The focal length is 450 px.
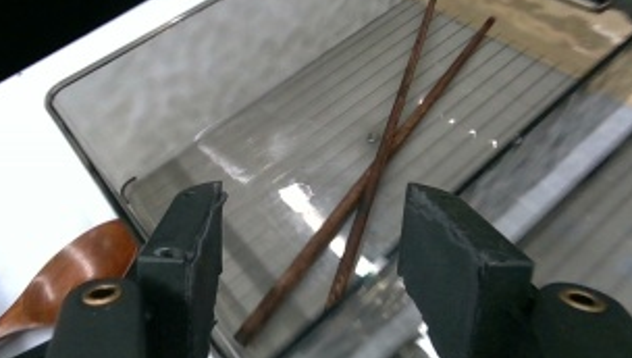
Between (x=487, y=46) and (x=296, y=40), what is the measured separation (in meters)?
0.120

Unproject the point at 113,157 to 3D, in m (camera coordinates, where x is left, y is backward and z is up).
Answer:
(0.109, -0.232, 0.012)

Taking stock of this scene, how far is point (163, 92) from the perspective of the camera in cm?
23.1

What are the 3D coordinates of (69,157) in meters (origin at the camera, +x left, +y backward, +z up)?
(0.155, -0.270, 0.014)

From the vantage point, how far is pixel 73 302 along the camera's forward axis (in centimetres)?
6.3

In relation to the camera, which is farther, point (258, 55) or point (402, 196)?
point (258, 55)

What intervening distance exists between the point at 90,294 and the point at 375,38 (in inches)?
10.87

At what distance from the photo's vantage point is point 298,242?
0.226 meters

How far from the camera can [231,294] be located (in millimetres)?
213

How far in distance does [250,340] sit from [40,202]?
15.4cm

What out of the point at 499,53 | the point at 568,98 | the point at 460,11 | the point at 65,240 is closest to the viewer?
the point at 568,98

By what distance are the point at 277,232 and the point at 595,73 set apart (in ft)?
0.483

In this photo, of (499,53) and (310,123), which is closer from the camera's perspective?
(310,123)

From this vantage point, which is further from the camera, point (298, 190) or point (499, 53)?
point (499, 53)

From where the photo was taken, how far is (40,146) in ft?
0.910

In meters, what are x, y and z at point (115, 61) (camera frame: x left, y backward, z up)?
(0.093, -0.201, 0.055)

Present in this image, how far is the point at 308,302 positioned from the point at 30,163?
0.655 ft

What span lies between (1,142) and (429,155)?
0.273 metres

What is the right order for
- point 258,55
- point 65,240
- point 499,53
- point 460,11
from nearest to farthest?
point 65,240
point 258,55
point 499,53
point 460,11

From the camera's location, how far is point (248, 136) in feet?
0.873

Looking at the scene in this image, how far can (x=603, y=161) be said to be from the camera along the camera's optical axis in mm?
240

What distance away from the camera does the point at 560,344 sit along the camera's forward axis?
0.205 feet

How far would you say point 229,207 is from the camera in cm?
24.0
